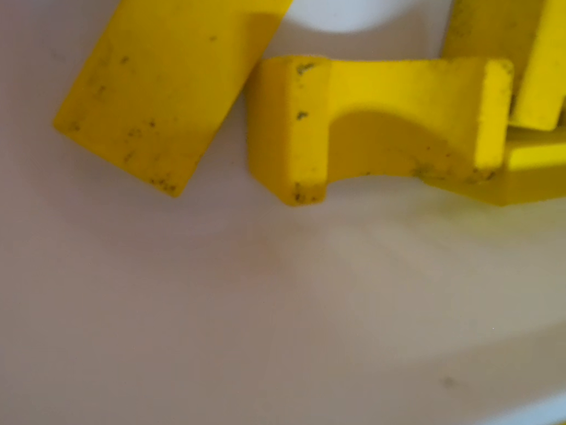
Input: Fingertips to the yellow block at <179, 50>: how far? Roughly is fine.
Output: 8 cm
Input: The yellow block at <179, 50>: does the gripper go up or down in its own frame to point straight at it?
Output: up
